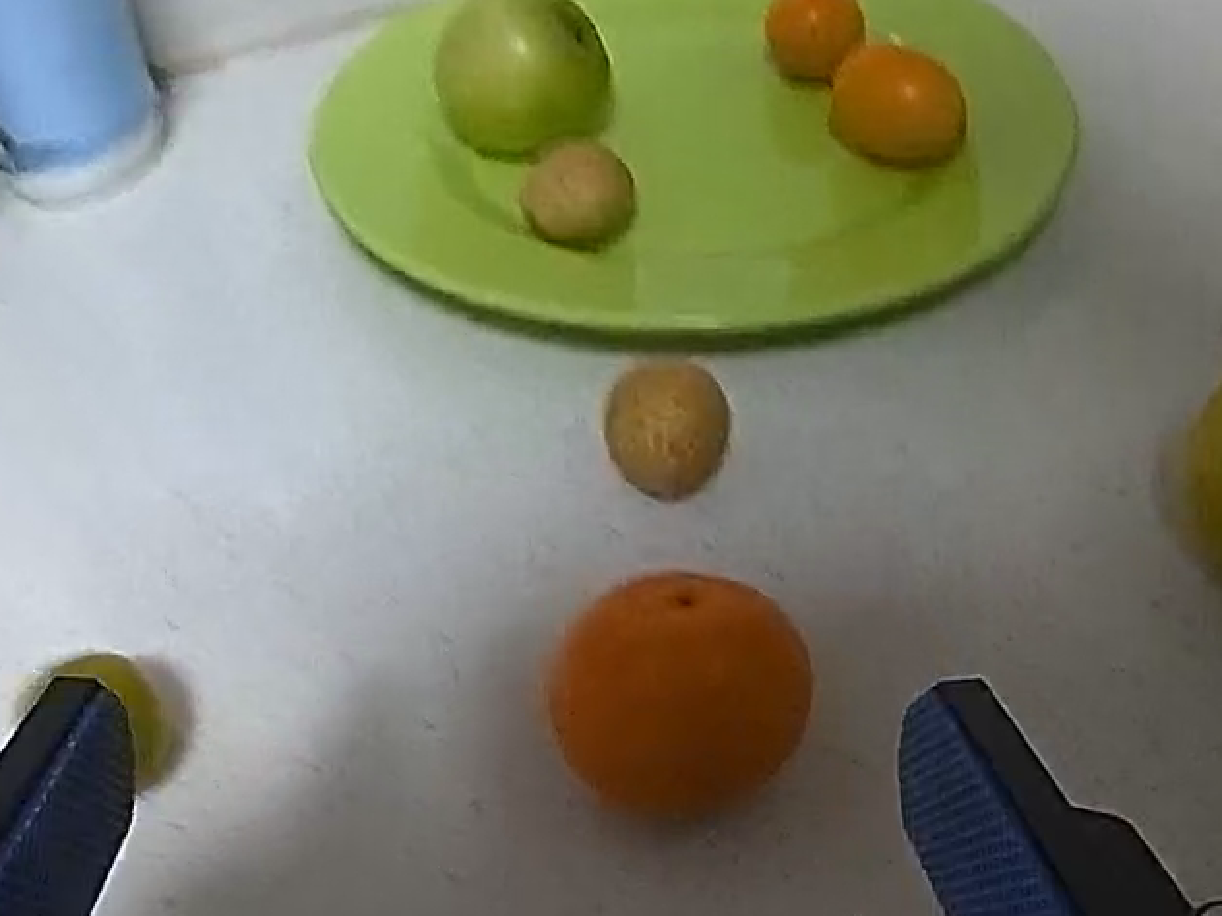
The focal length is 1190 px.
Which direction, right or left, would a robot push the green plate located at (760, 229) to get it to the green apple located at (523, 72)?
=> left
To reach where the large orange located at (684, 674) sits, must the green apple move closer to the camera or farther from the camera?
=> closer
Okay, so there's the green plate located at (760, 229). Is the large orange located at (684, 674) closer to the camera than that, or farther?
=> closer
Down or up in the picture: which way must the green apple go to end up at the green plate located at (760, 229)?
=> down
